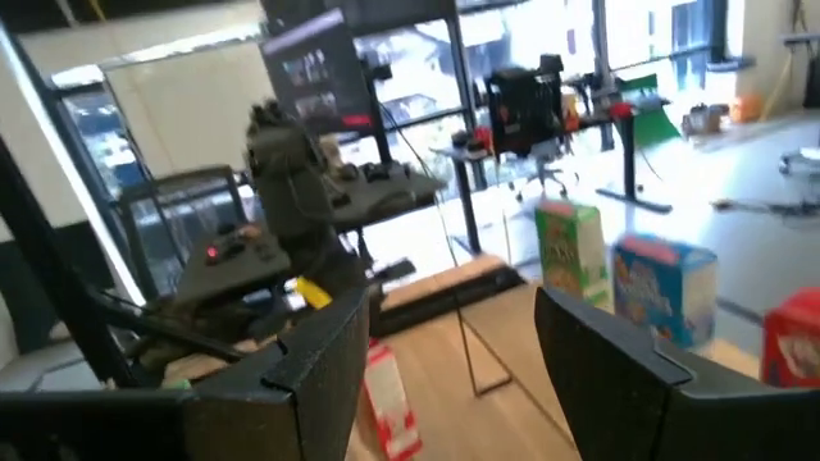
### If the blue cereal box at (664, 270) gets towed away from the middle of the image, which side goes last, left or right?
Left.

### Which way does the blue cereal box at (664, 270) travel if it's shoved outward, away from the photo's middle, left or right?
Right.

